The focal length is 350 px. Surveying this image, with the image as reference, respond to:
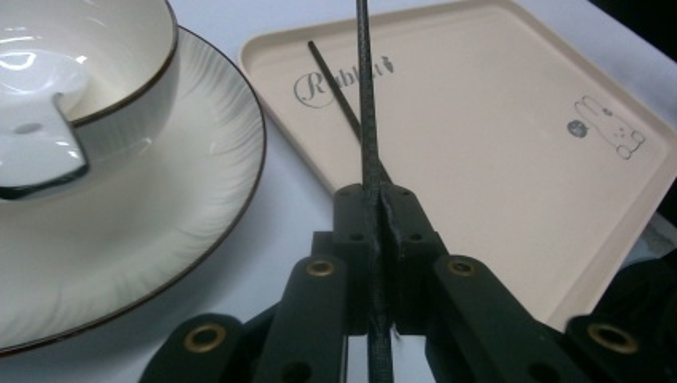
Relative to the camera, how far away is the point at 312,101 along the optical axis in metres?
0.24

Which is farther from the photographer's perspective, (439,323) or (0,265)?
(0,265)

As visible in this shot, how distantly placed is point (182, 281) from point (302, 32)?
20.1cm

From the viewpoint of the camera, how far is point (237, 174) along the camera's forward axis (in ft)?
0.55

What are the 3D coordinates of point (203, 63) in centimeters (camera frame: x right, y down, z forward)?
(-7.6, -7.3, 19.5)

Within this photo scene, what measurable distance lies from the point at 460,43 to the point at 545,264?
22.7 centimetres

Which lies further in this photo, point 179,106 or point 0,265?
point 179,106

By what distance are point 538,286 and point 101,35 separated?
0.27 meters

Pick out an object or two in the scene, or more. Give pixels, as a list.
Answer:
- chopstick (364, 88)

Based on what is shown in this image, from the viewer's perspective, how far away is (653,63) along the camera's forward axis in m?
0.48

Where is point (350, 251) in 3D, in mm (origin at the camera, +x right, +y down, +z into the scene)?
(3, 13, 76)

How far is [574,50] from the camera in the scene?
39.2 cm

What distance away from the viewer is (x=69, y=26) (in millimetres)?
152

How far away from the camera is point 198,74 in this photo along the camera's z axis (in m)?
0.20

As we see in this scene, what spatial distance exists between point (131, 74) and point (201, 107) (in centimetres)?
4.6

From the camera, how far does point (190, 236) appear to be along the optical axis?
150 mm

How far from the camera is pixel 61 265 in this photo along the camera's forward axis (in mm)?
139

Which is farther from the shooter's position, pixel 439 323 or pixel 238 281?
pixel 238 281
